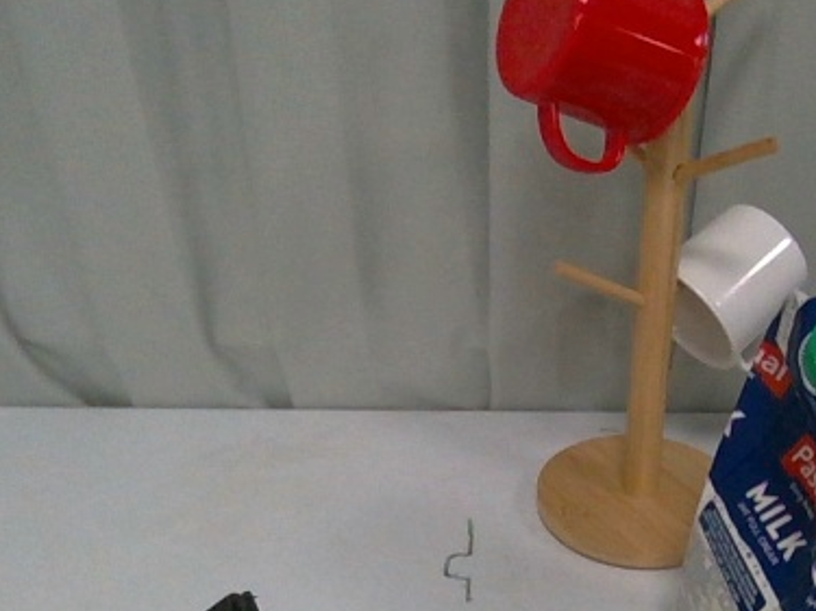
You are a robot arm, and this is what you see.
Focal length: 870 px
The wooden mug stand at (619, 494) doesn't move. Which direction in the frame, up or down, does the cup have to travel to reach it?
Answer: Down.
What sideways direction in this view does the cup need to be moved for it to be in line with the gripper?
Answer: Left.
Based on the image, should the gripper go left or right to retreat from the wooden mug stand at (619, 494)?
Answer: Left.
To end up at the wooden mug stand at (619, 494), does the cup have to move farther from the camera or closer to it?
Answer: Farther.
